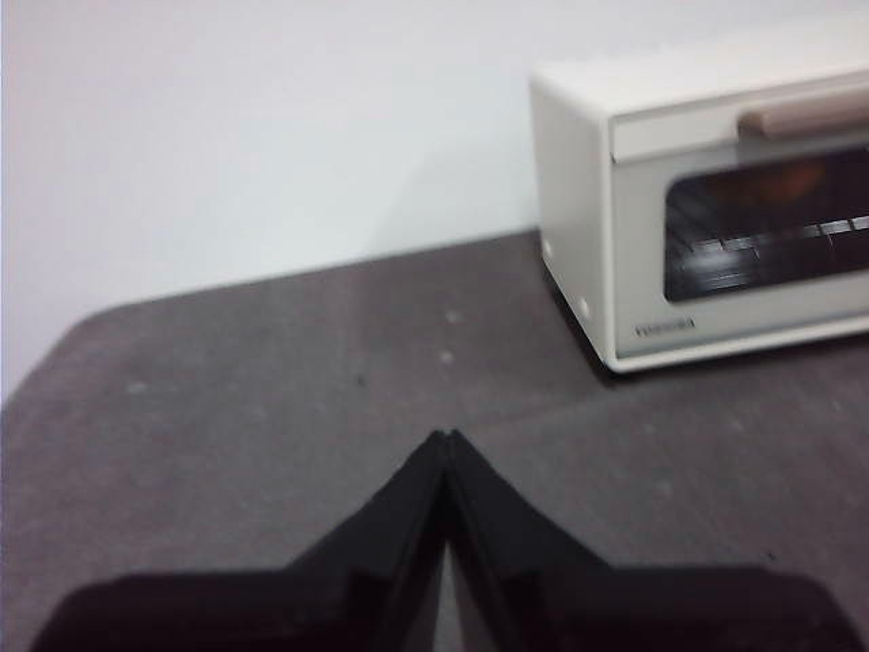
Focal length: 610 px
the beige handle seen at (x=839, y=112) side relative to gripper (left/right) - right
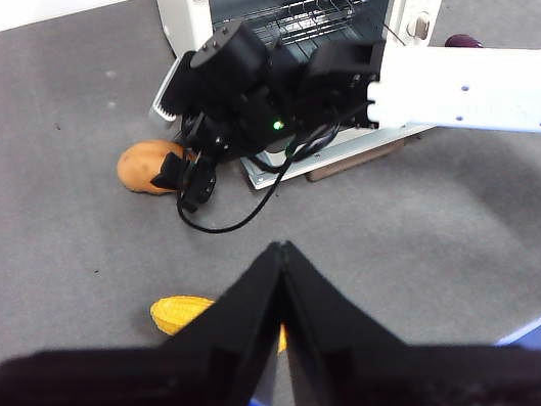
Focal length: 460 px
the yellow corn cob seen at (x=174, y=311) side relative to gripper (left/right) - left
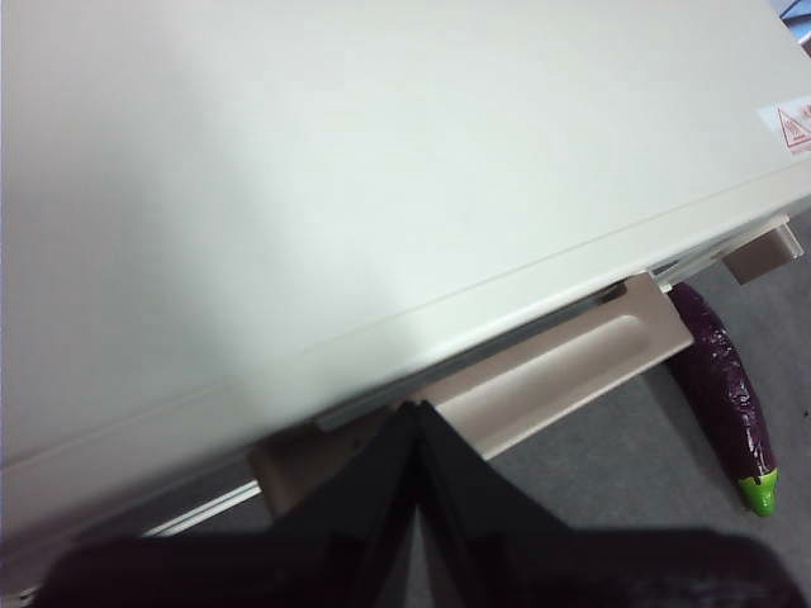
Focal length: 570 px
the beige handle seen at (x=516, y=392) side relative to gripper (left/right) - right
